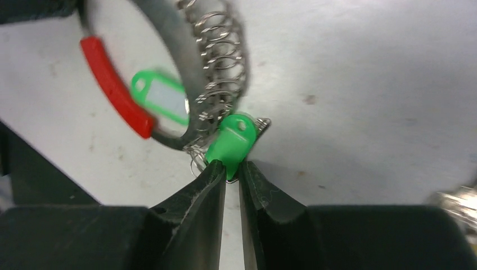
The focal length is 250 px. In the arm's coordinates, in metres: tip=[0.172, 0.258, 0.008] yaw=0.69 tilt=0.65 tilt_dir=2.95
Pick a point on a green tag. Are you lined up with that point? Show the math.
Green tag: pixel (229, 149)
Where the gripper would land if lowered vertically: (231, 164)
Gap right in the image ≈ 0.000 m
Gap up in the image ≈ 0.011 m
Image right, in the arm's axes = (cos(yaw), sin(yaw)) = (cos(0.69), sin(0.69)) = (0.771, 0.637)
Image up, in the arm's axes = (-sin(yaw), cos(yaw)) = (-0.637, 0.771)
Move = gap right × image right + gap up × image up = 0.000 × (0.771, 0.637) + 0.011 × (-0.637, 0.771) = (-0.007, 0.008) m
New position = tip + move = (0.172, 0.258) + (-0.007, 0.008) = (0.165, 0.266) m
Length of the move = √((-0.007)² + 0.008²) = 0.011 m
Lined up (within 0.02 m)? 0.011 < 0.02, so yes
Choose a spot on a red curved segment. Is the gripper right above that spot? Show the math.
Red curved segment: pixel (133, 113)
Where the gripper would land if lowered vertically: (231, 164)
Gap right in the image ≈ -0.075 m
Gap up in the image ≈ 0.023 m
Image right, in the arm's axes = (cos(yaw), sin(yaw)) = (cos(0.69), sin(0.69)) = (0.771, 0.637)
Image up, in the arm's axes = (-sin(yaw), cos(yaw)) = (-0.637, 0.771)
Move = gap right × image right + gap up × image up = -0.075 × (0.771, 0.637) + 0.023 × (-0.637, 0.771) = (-0.072, -0.030) m
New position = tip + move = (0.172, 0.258) + (-0.072, -0.030) = (0.100, 0.228) m
Length of the move = √((-0.072)² + (-0.030)²) = 0.078 m
Lined up (within 0.02 m)? 0.078 ≥ 0.02, so no
